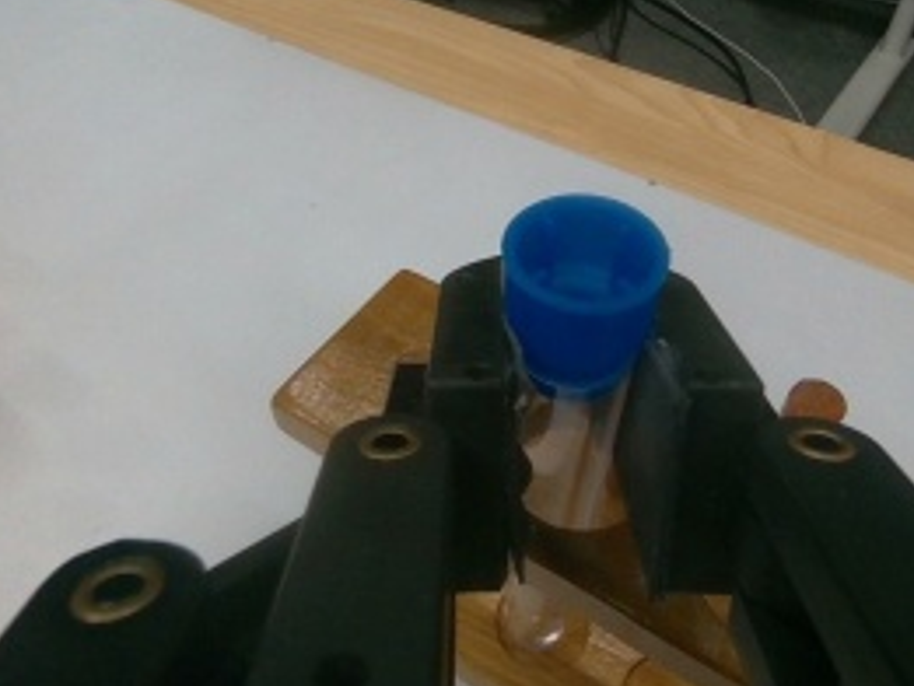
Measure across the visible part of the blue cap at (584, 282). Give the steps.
Actual span ~ 1.9 cm
Edges: (584, 197), (584, 393)
Apparent span = 393 - 197 = 196 px
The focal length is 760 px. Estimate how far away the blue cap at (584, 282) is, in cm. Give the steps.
Depth = focal length * actual span / apparent span = 760 * 1.9 / 196 = 7.4 cm
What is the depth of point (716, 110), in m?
0.351
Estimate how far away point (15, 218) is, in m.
0.279
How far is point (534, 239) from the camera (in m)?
0.073
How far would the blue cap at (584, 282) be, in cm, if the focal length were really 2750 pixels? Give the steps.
Depth = focal length * actual span / apparent span = 2750 * 1.9 / 196 = 26.7 cm
